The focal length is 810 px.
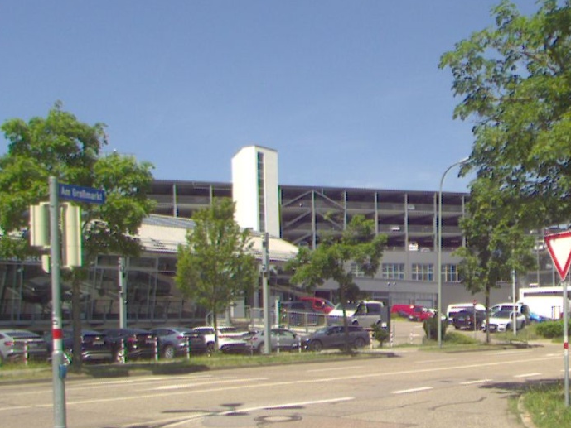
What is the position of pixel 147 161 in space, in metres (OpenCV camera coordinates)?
(-4.19, -1.50, 26.54)

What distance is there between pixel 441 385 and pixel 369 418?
7.45 metres

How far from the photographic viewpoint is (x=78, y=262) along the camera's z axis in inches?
467

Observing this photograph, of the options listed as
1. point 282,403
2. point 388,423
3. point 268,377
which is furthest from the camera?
point 268,377

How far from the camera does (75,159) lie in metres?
26.6

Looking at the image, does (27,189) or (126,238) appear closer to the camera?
(27,189)

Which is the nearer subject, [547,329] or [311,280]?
[311,280]

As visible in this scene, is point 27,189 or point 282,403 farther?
point 27,189

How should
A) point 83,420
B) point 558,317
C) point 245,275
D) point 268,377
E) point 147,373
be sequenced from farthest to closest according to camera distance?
1. point 558,317
2. point 245,275
3. point 147,373
4. point 268,377
5. point 83,420

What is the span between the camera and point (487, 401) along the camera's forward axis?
51.5 feet

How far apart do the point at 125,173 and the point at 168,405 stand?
1091cm

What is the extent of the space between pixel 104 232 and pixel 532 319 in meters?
44.4

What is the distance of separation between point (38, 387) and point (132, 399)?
15.9 ft

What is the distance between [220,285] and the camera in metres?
36.3

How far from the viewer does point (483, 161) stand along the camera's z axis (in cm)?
1727

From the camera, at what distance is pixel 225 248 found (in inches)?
1407

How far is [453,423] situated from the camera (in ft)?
41.2

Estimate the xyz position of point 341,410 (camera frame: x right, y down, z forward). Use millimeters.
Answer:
(1020, 3469, 14770)

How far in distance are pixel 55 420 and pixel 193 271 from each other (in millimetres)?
22347

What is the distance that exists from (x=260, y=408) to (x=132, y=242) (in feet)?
45.5

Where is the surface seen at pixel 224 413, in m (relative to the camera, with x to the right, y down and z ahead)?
(-1.10, 3.45, 14.62)

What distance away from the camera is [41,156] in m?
27.4

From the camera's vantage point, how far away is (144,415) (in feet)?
47.7
